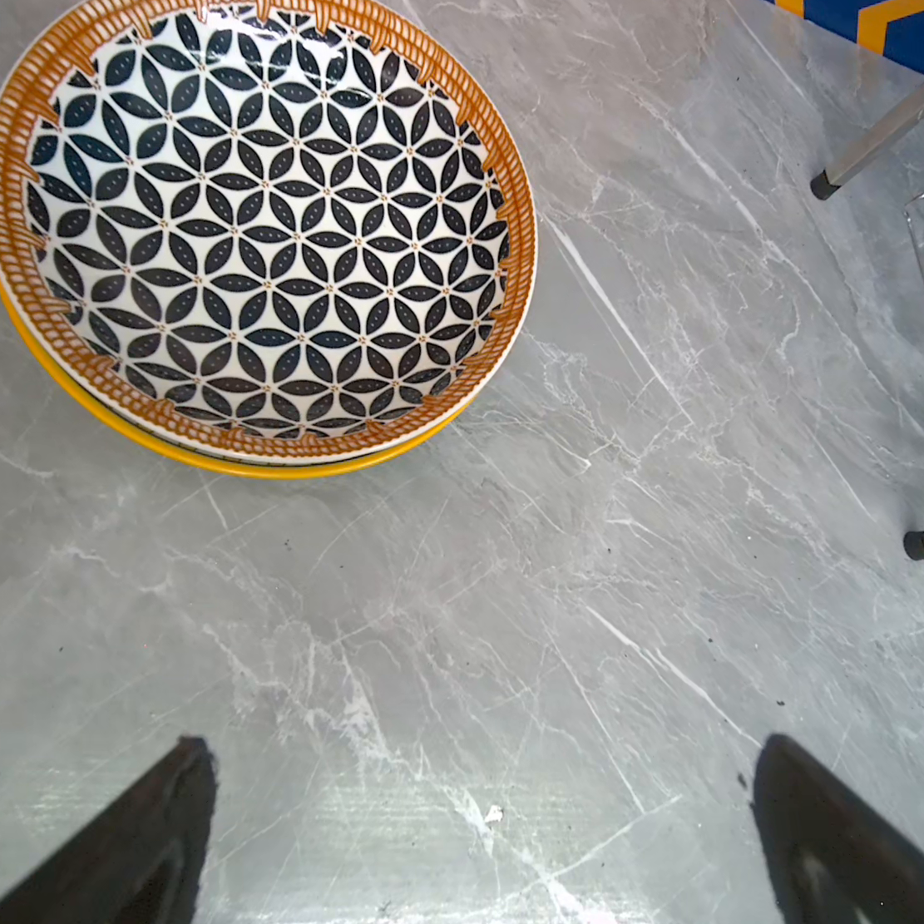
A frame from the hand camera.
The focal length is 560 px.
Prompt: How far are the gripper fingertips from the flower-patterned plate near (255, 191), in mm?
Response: 245 mm

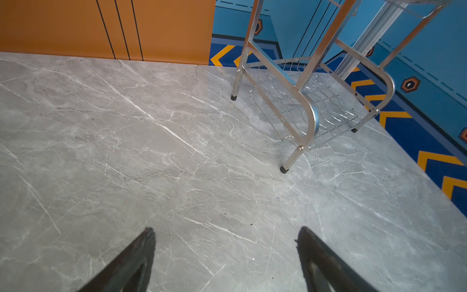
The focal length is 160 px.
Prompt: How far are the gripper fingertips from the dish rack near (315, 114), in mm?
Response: 236 mm

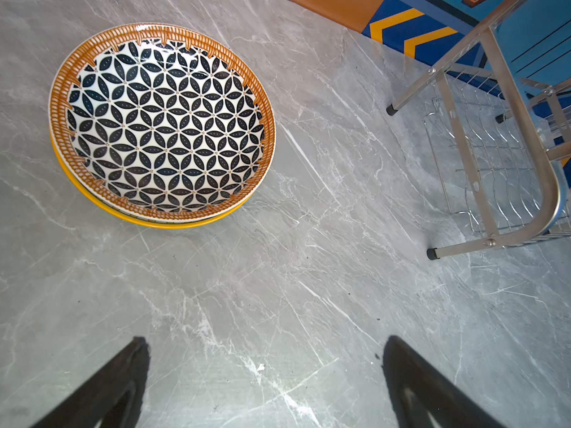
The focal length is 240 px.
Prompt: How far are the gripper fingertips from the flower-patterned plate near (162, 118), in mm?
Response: 253 mm

